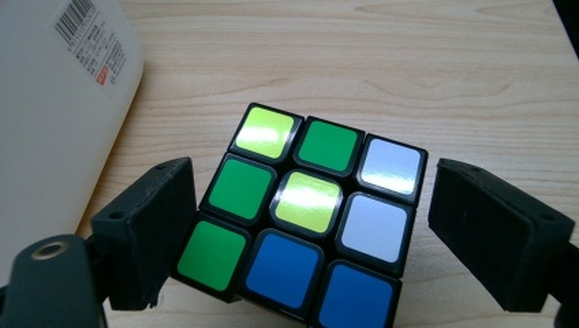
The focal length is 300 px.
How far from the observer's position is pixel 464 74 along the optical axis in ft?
0.546

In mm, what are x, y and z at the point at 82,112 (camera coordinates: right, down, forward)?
(-90, -22, 129)

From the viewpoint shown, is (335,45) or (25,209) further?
(335,45)

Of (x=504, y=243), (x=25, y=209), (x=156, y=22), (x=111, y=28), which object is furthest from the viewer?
(x=156, y=22)

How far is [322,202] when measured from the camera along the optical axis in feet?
0.261

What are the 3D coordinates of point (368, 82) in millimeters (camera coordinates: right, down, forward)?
(45, -46, 169)

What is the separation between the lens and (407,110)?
0.158m

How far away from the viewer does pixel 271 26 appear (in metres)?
0.195

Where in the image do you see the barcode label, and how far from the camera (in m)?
[88,36], 0.129 m

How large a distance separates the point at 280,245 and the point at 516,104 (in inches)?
6.10

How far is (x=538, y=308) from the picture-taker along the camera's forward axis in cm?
6.5

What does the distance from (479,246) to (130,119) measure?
175 mm

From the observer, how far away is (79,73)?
0.126 m

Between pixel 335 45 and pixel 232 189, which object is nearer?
pixel 232 189

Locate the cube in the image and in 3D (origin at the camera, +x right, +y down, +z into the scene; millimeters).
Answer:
(301, 220), at (3, 15, 78)

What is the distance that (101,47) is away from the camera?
0.138 m

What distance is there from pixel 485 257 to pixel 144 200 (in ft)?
0.269

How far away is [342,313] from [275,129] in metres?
0.052

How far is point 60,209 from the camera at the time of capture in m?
0.122
